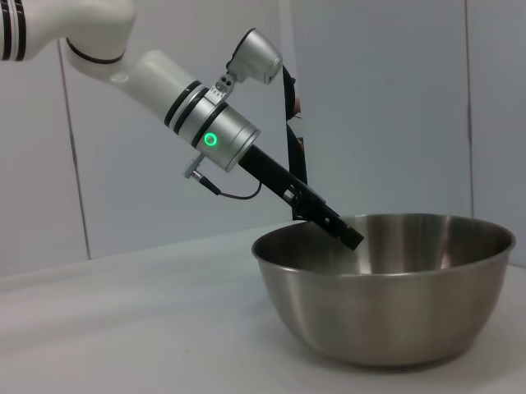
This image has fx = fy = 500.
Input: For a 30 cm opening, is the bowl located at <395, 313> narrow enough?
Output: yep
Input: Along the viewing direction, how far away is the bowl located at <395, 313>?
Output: ~13.8 in
